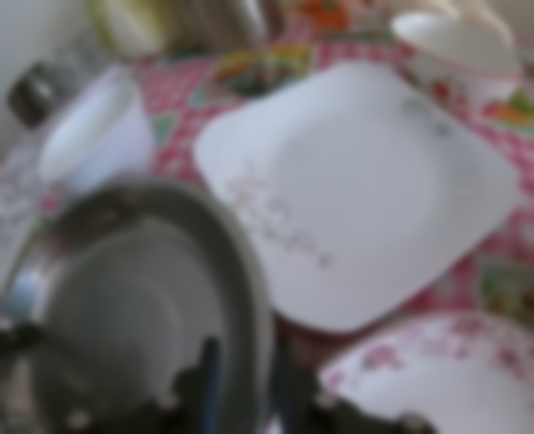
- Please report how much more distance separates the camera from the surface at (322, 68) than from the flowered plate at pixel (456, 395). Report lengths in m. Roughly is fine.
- 0.16 m.
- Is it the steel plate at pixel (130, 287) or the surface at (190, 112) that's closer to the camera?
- The steel plate at pixel (130, 287).
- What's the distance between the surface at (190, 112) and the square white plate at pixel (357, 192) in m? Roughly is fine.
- 0.18 m.
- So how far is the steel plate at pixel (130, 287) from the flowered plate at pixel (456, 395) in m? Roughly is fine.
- 0.21 m.
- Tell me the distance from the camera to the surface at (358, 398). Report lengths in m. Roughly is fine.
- 0.11 m.
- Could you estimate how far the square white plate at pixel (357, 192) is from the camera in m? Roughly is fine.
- 0.17 m.
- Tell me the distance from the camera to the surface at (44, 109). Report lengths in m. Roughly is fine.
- 0.42 m.
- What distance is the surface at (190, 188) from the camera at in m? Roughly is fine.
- 0.17 m.
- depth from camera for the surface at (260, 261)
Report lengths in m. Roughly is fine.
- 0.14 m.
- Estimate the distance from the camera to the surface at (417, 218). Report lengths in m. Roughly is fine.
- 0.15 m.
